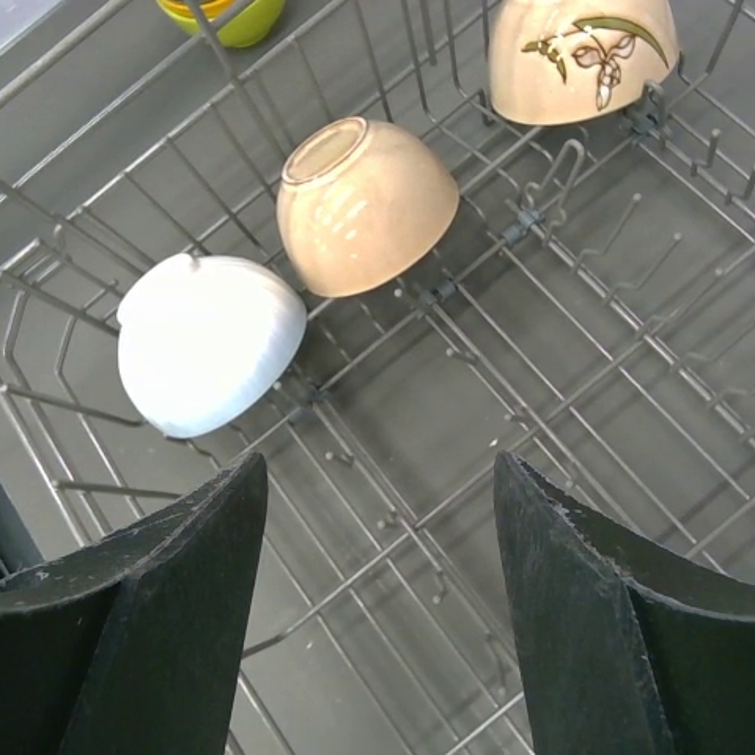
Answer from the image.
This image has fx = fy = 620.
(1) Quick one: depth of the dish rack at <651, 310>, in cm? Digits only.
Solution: 41.1
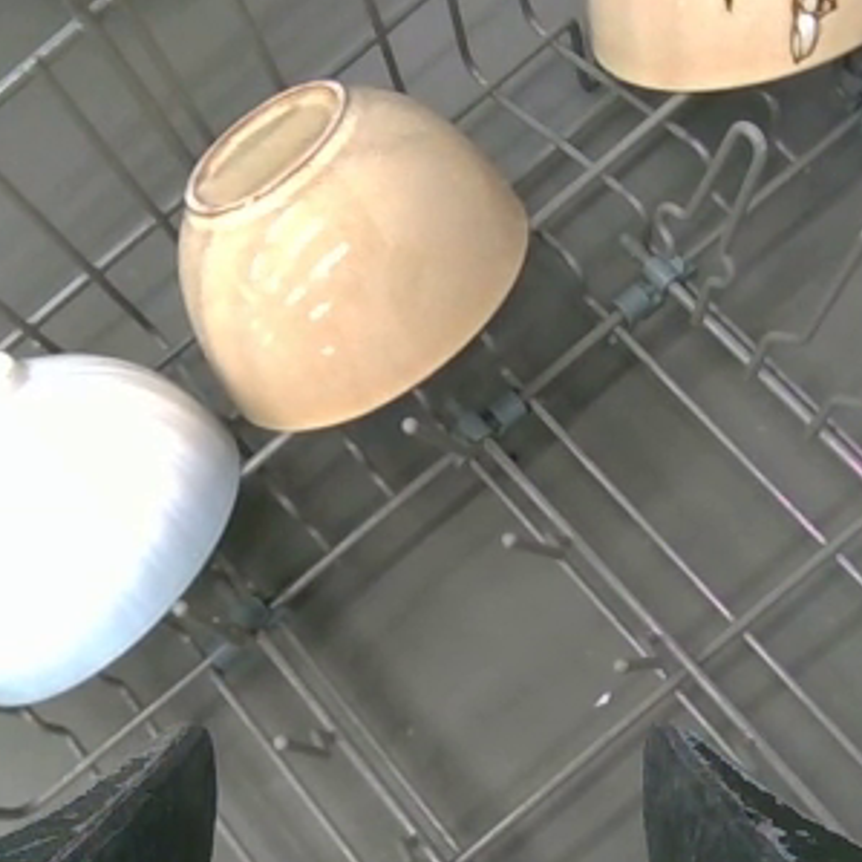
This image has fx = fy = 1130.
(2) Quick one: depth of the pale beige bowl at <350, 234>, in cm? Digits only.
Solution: 31.7
